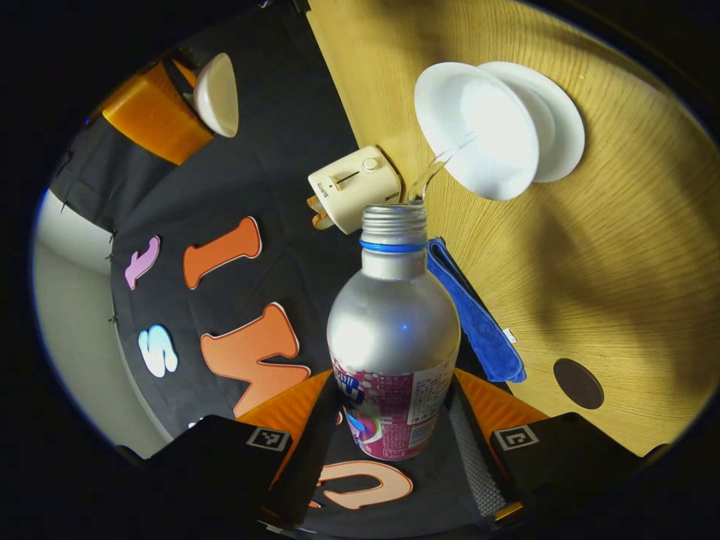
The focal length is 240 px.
> How far is the dark round coaster at (577, 384) from me, looking through this camera in cm?
13.4 centimeters
> Estimate how far point (403, 183) lies from the dark round coaster at (577, 384) in the physical scene. In cm, please.
41.1 centimeters
> How far from the camera would you say point (285, 172) is in cm?
54.3 centimeters
> depth from camera for point (583, 225)
In cm, please.
9.1 centimeters
> For this photo, is point (532, 234) or point (249, 365) closer to the camera?
point (532, 234)
> How far is point (378, 100) from me, looking through this camera in cm?
27.1 centimeters
